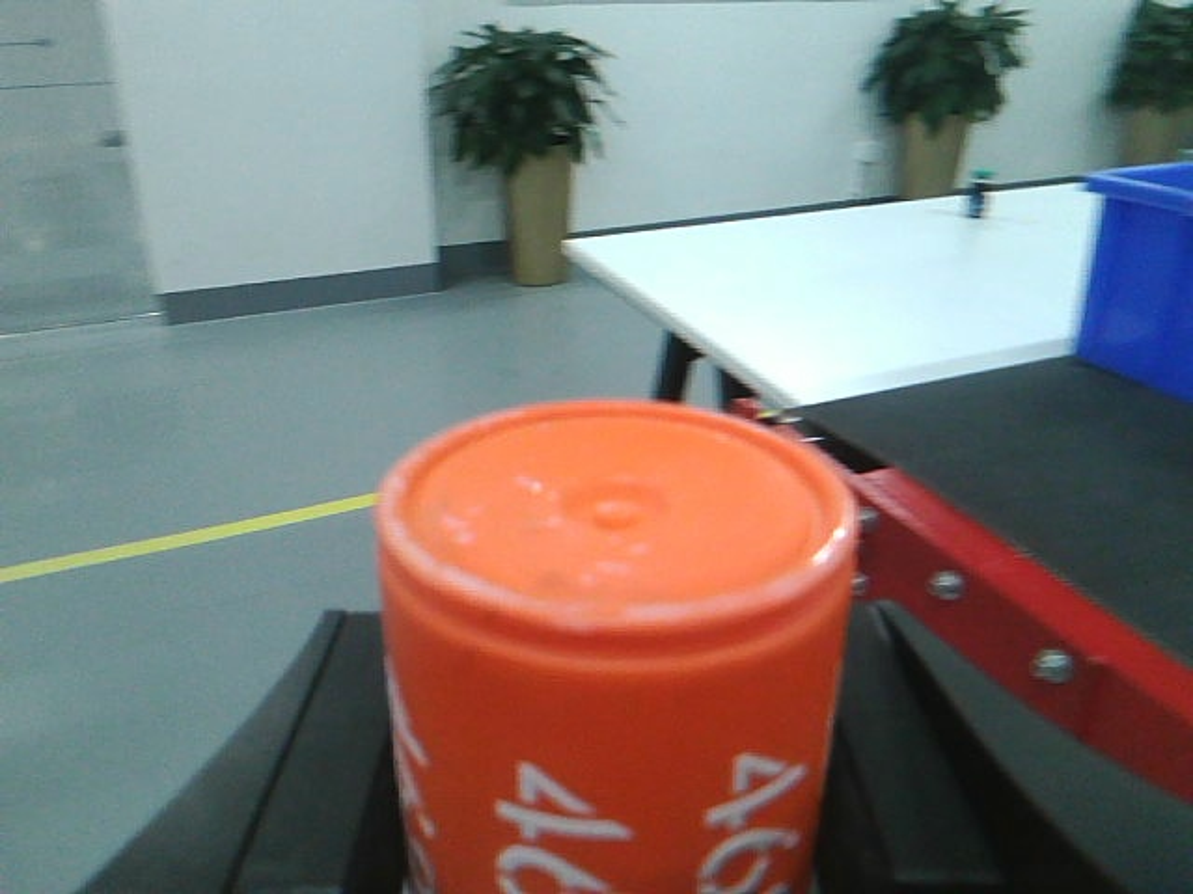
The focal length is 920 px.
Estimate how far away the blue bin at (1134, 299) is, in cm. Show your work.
Actual size ≈ 19.2 cm
Endpoints: (1134, 168), (1134, 379)
Size in pixels = 379 − 168 = 211 px
Distance from the camera = focal length × actual size / size in pixels = 920 × 19.2 / 211 = 83.7 cm
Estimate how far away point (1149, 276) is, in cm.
80.0
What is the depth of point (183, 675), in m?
1.865
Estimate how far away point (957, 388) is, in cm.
87.6
